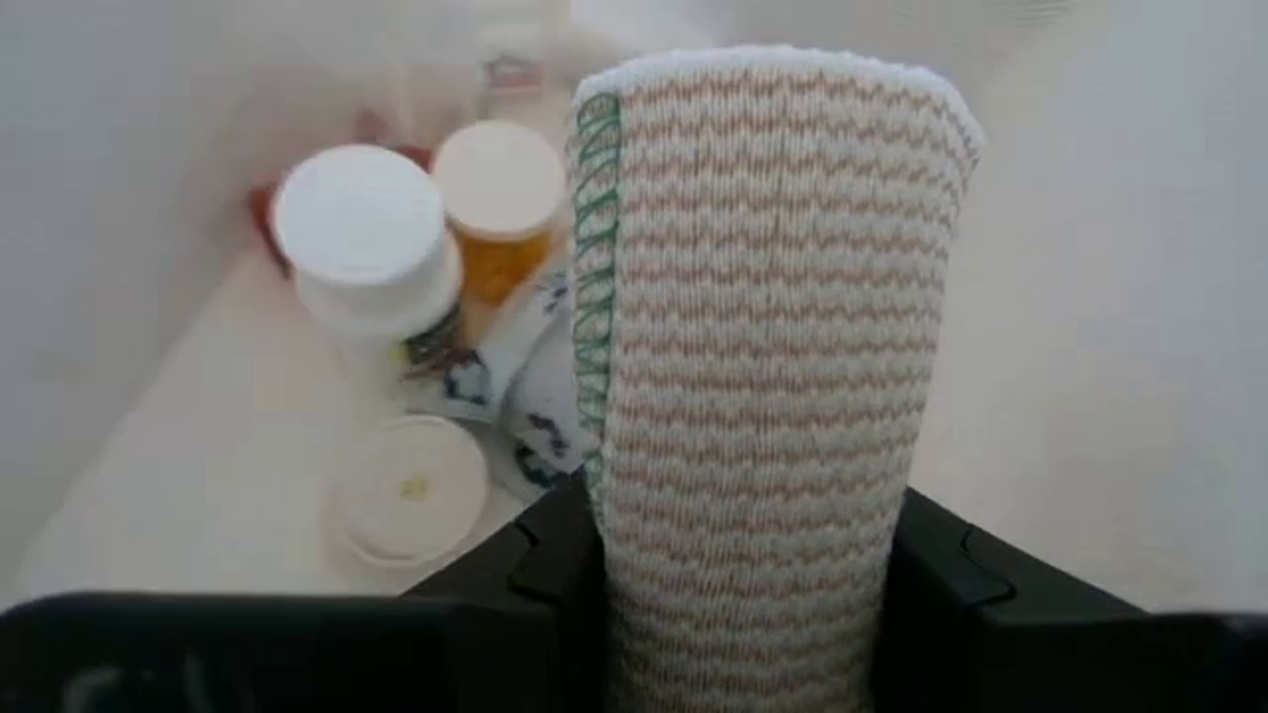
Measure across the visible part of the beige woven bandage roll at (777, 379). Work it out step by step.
Actual size ≈ 3.8 cm
Edge pixels: (577, 379), (930, 379)
Size in the image = 930 − 577 = 353 px
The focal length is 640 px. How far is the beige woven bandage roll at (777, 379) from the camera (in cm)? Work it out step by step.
Depth = focal length × actual size ÷ size in the image = 640 × 3.8 ÷ 353 = 6.9 cm
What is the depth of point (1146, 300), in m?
0.360
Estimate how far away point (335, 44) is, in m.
0.253
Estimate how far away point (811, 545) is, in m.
0.066
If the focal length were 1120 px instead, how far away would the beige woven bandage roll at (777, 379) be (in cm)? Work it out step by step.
Depth = focal length × actual size ÷ size in the image = 1120 × 3.8 ÷ 353 = 12.1 cm
